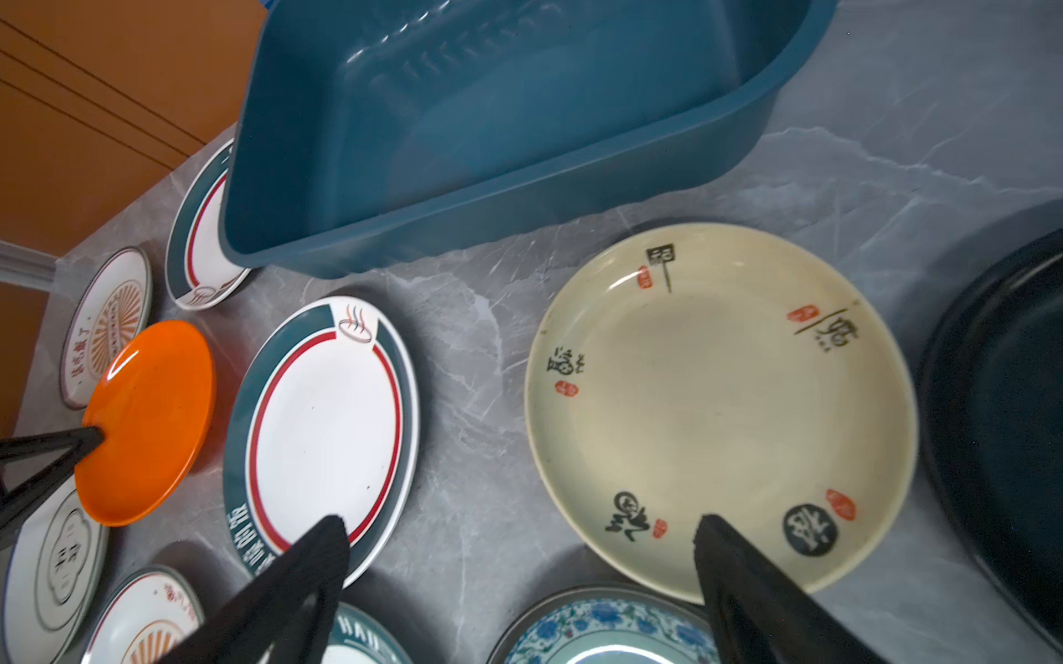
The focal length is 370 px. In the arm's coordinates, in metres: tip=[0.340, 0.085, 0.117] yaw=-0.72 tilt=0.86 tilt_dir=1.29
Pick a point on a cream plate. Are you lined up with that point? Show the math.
Cream plate: pixel (717, 383)
Spot straight below the gripper: (605, 489)
Gap right in the image ~ 0.055 m
Gap up in the image ~ 0.045 m
Image right, in the arm's axes = (cos(yaw), sin(yaw)) = (cos(-0.72), sin(-0.72)) = (0.752, -0.659)
Image up, in the arm's axes = (-sin(yaw), cos(yaw)) = (0.659, 0.752)
Move = gap right * image right + gap up * image up = 0.055 * (0.752, -0.659) + 0.045 * (0.659, 0.752) = (0.071, -0.002) m
New position = tip + move = (0.340, 0.085) + (0.071, -0.002) = (0.411, 0.083) m
Length of the move = sqrt(0.071**2 + (-0.002)**2) = 0.071 m
Lined up (within 0.02 m)? 0.071 >= 0.02, so no
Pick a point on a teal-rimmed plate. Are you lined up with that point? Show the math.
Teal-rimmed plate: pixel (326, 418)
Spot straight below the gripper: (605, 489)
Gap right in the image ~ -0.198 m
Gap up in the image ~ 0.035 m
Image right, in the arm's axes = (cos(yaw), sin(yaw)) = (cos(-0.72), sin(-0.72)) = (0.752, -0.659)
Image up, in the arm's axes = (-sin(yaw), cos(yaw)) = (0.659, 0.752)
Move = gap right * image right + gap up * image up = -0.198 * (0.752, -0.659) + 0.035 * (0.659, 0.752) = (-0.126, 0.157) m
New position = tip + move = (0.340, 0.085) + (-0.126, 0.157) = (0.214, 0.242) m
Length of the move = sqrt((-0.126)**2 + 0.157**2) = 0.201 m
Lined up (within 0.02 m)? 0.201 >= 0.02, so no
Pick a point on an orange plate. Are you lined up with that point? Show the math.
Orange plate: pixel (149, 409)
Spot straight below the gripper: (605, 489)
Gap right in the image ~ -0.399 m
Gap up in the image ~ 0.046 m
Image right, in the arm's axes = (cos(yaw), sin(yaw)) = (cos(-0.72), sin(-0.72)) = (0.752, -0.659)
Image up, in the arm's axes = (-sin(yaw), cos(yaw)) = (0.659, 0.752)
Move = gap right * image right + gap up * image up = -0.399 * (0.752, -0.659) + 0.046 * (0.659, 0.752) = (-0.270, 0.298) m
New position = tip + move = (0.340, 0.085) + (-0.270, 0.298) = (0.070, 0.383) m
Length of the move = sqrt((-0.270)**2 + 0.298**2) = 0.402 m
Lined up (within 0.02 m)? 0.402 >= 0.02, so no
